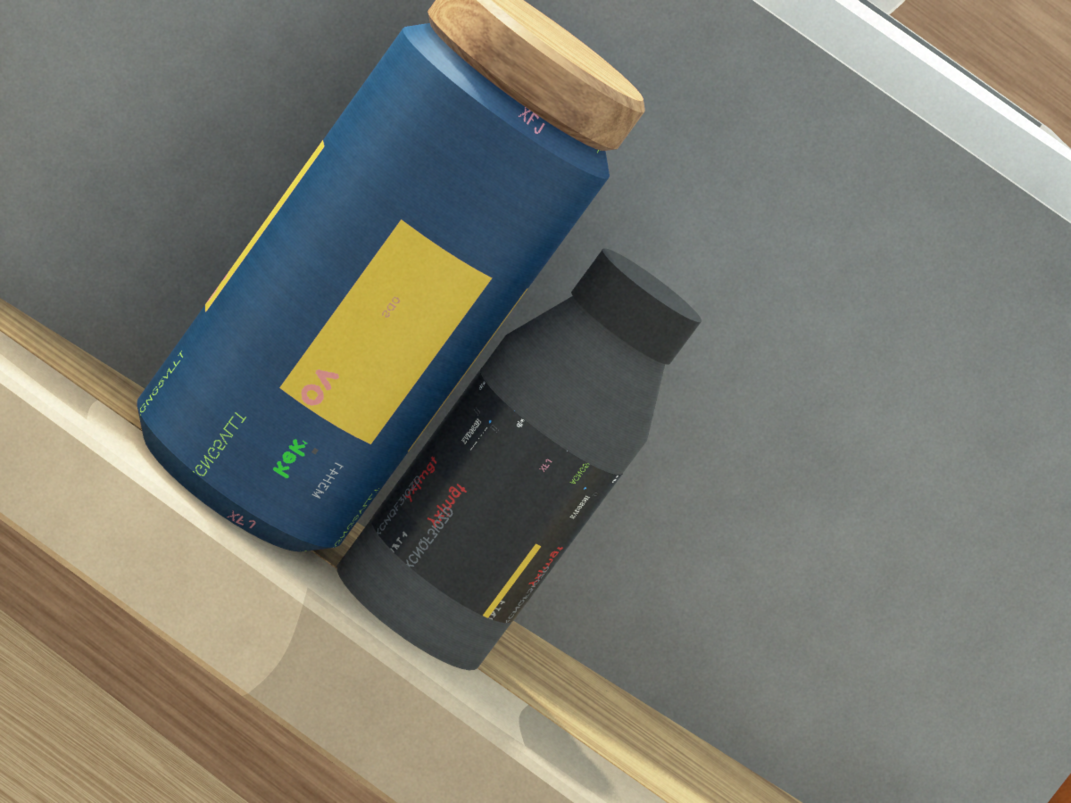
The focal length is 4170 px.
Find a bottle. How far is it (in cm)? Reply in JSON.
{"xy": [519, 464], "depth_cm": 100.8}
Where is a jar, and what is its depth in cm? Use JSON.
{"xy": [386, 269], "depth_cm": 98.8}
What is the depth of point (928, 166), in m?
1.080
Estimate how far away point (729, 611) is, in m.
1.112
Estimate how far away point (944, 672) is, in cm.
112.7
